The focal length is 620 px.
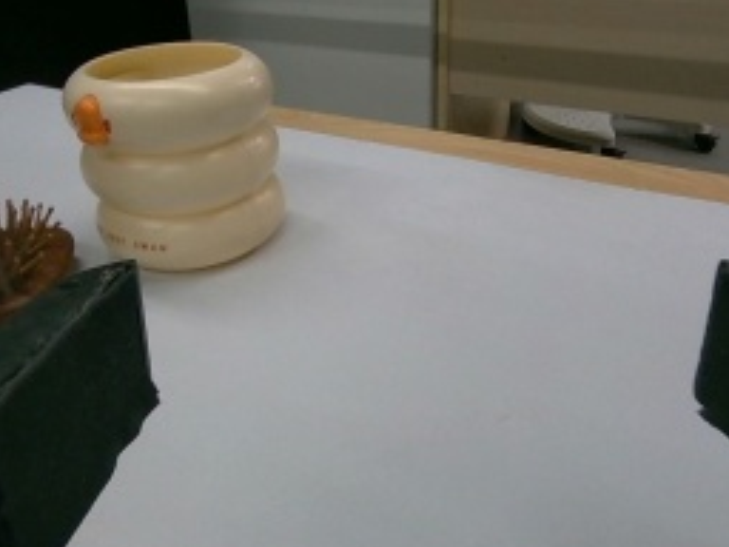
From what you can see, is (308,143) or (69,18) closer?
(308,143)

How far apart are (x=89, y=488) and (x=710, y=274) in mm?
301

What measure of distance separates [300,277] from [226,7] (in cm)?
156.2

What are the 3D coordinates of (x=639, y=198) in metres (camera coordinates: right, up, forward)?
(0.167, 0.046, 0.372)

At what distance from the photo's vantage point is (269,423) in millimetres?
231

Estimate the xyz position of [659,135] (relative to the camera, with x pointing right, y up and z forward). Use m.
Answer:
(0.955, 0.448, 1.978)

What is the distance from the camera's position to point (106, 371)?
0.081 metres

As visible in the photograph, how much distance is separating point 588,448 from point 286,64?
160.1cm

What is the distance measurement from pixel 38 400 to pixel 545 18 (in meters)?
1.461

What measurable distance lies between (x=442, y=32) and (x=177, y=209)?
131.0cm

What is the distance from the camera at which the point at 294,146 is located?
46.7cm

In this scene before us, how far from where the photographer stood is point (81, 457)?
76 millimetres

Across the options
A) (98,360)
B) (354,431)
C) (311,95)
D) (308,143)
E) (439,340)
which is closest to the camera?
(98,360)

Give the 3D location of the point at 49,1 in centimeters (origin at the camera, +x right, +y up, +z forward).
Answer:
(-74.9, 64.8, 144.1)

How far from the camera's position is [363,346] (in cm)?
26.6

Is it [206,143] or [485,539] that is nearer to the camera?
[485,539]

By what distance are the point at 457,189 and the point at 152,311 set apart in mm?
201

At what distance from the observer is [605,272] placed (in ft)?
1.003

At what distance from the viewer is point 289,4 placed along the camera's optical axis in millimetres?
1563

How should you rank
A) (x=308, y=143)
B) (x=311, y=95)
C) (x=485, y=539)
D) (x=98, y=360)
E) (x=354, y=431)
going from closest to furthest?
(x=98, y=360), (x=485, y=539), (x=354, y=431), (x=308, y=143), (x=311, y=95)

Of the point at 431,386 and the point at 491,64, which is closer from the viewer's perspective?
the point at 431,386

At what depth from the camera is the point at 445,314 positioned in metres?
0.282

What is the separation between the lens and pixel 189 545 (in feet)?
0.624
